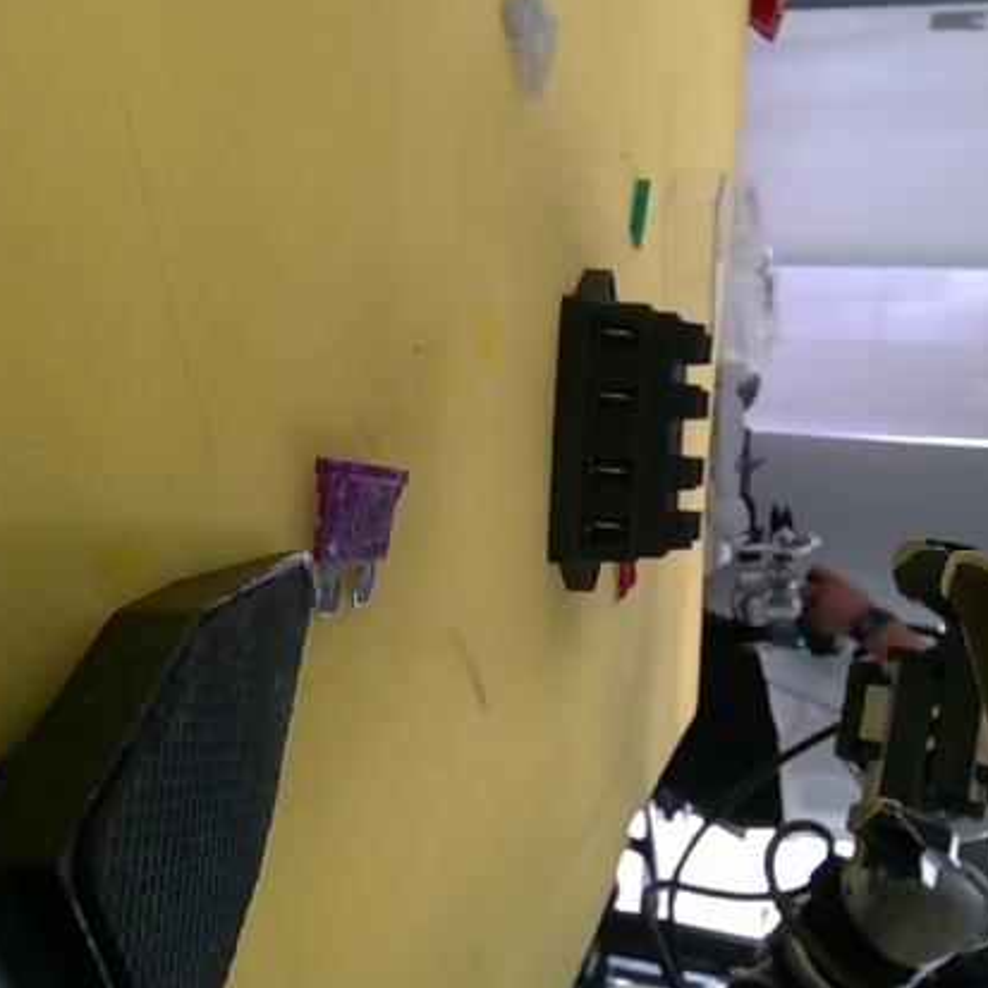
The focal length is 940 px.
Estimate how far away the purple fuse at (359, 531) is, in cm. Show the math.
Physical span: about 2.1 cm
Edge pixels: (357, 607), (361, 463)
Apparent span = sqrt((361 - 357)^2 + (607 - 463)^2) = 144 px
Depth = focal length * physical span / apparent span = 940 * 2.1 / 144 = 13.7 cm
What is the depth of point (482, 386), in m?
0.19
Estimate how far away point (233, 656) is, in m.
0.07
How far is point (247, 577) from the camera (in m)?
0.09
